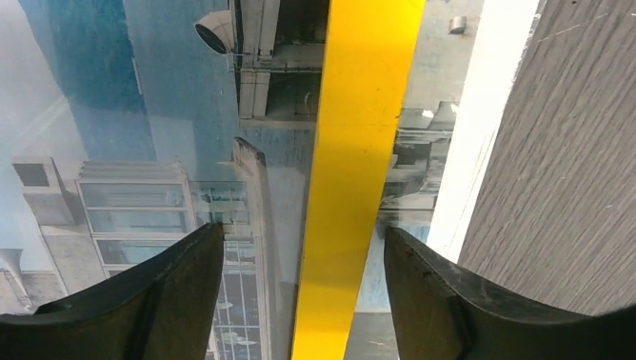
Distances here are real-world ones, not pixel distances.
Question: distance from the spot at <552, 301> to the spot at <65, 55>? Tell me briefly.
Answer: 20.9 centimetres or so.

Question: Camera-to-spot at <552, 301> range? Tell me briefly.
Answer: I'd estimate 18.4 centimetres.

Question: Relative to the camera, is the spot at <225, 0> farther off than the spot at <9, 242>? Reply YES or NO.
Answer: NO

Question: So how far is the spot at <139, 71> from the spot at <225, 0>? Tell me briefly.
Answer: 3.2 centimetres or so.

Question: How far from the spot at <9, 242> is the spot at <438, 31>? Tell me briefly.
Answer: Looks like 16.5 centimetres.

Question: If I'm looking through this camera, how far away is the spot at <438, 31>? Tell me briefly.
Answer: I'd say 11.4 centimetres.

